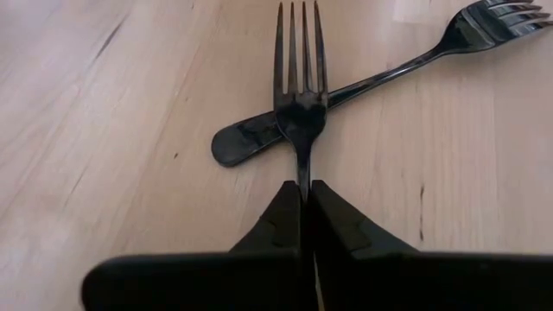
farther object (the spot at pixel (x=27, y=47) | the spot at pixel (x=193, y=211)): The spot at pixel (x=27, y=47)
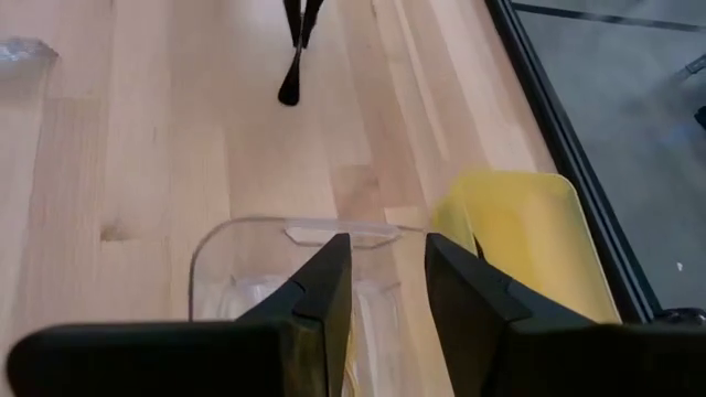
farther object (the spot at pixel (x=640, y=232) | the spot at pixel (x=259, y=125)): The spot at pixel (x=640, y=232)
